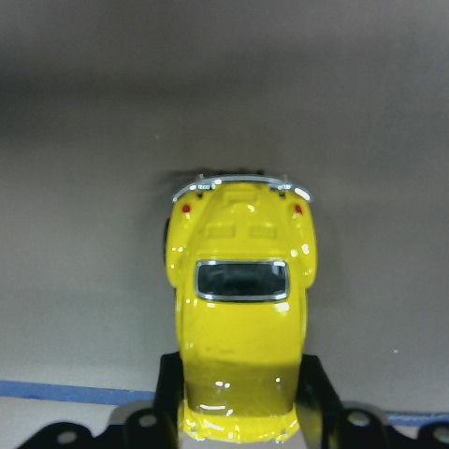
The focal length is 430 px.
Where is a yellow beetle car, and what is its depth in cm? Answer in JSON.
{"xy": [240, 252], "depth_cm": 12.6}
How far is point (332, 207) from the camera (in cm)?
14.4
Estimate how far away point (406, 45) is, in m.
0.121
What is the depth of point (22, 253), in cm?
16.1
